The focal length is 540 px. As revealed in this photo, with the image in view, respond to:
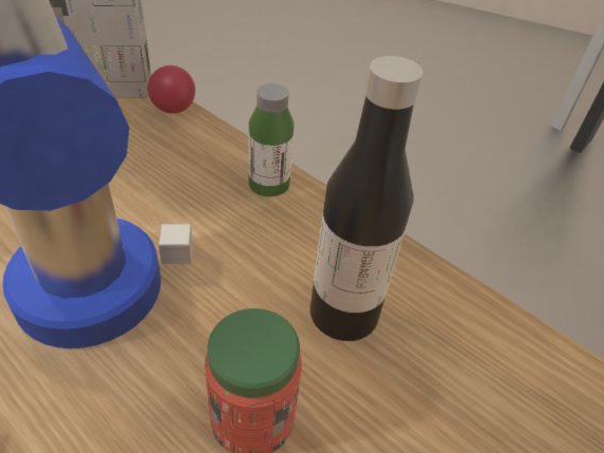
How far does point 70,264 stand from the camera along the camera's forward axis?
389 mm

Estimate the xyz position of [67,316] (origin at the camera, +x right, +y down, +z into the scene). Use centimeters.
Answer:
(-17.7, 6.8, 40.4)

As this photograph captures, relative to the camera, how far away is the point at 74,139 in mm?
310

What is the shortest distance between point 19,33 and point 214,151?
1.129 feet

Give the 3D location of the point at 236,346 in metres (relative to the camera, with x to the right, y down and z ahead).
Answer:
(-0.039, 0.072, 0.323)

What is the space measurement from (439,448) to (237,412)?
160 millimetres

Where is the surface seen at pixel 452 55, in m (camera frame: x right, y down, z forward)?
(0.659, -0.751, 2.383)

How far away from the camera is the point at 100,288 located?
1.382 ft

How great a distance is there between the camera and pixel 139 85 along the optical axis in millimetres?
668

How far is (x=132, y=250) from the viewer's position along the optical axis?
0.45 m

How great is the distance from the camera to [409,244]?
20.97 inches

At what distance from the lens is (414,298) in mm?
486

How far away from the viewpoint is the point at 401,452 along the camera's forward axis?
387mm

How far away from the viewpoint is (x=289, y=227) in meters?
0.54
